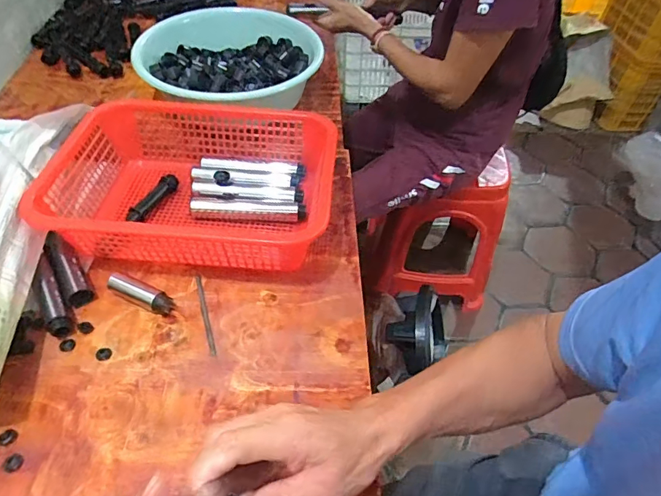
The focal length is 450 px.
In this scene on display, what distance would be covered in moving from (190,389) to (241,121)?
36.2 centimetres

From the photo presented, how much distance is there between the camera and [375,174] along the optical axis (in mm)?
926

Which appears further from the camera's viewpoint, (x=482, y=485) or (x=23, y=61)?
(x=23, y=61)

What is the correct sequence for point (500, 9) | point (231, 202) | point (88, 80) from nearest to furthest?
point (231, 202)
point (500, 9)
point (88, 80)

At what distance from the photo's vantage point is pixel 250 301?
0.522 m

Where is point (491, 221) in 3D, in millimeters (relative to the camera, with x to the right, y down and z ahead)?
(390, -65, 1097)

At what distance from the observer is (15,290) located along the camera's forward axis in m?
0.450

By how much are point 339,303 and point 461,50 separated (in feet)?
1.643

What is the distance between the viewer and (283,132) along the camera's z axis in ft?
2.090

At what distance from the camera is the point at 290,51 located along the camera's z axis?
2.526ft

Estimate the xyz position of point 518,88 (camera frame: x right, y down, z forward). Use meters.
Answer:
(0.398, -0.337, 0.956)

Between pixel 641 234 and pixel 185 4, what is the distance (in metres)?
1.427

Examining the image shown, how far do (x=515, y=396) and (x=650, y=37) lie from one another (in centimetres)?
171.9

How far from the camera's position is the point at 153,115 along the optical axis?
630mm

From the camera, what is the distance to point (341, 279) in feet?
1.794

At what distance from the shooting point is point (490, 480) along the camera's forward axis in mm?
497

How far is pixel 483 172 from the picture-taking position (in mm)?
1027

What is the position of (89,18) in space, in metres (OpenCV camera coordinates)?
(-0.485, -0.462, 0.910)

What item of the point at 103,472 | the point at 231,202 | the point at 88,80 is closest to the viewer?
the point at 103,472

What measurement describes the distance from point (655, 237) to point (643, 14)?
77.1 centimetres

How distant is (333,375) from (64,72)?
762mm

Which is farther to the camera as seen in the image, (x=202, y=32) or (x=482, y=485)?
(x=202, y=32)
